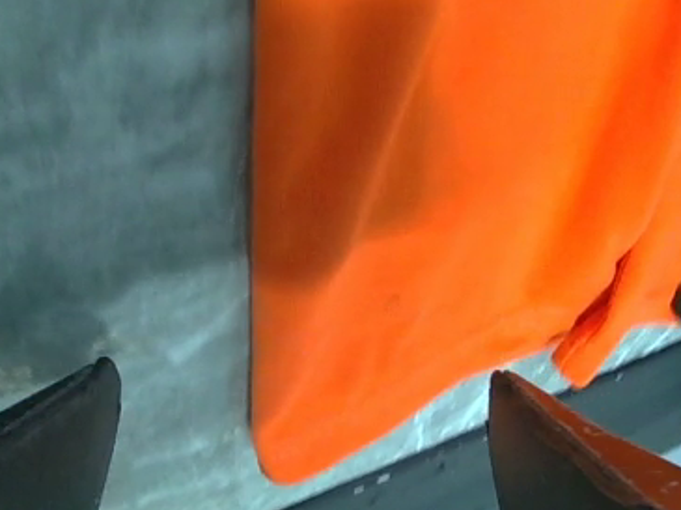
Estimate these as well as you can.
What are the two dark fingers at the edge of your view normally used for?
Gripping and picking things up.
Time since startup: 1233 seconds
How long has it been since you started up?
It has been 1233 seconds since I started up.
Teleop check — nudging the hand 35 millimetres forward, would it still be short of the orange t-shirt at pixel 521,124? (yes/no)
Yes
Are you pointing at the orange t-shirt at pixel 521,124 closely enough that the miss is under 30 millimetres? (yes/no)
No
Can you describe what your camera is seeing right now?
A piece of bright fabric lies on a greyish surface with shadows across it, and the dark tips of my gripper show at the bottom corners.
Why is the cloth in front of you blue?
It isn't blue; it's orange.
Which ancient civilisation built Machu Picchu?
The Inca.
